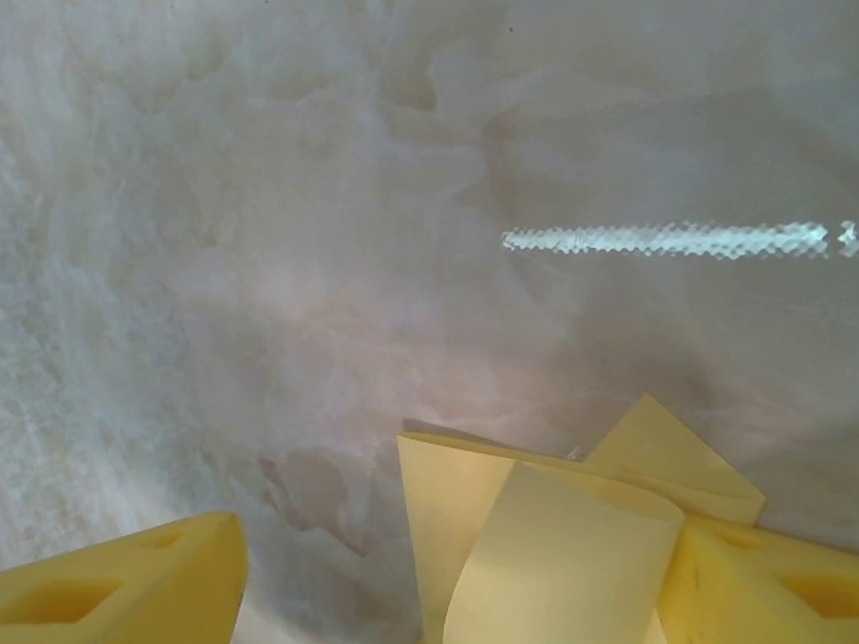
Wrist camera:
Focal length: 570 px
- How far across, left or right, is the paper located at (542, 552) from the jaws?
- right: 1.4 centimetres
